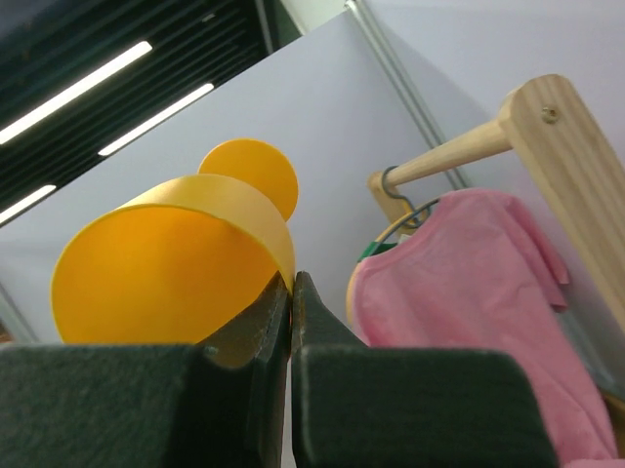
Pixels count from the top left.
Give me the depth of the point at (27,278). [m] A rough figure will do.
0.86
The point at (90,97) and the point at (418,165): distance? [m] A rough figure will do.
2.74
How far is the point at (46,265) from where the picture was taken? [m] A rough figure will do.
0.86
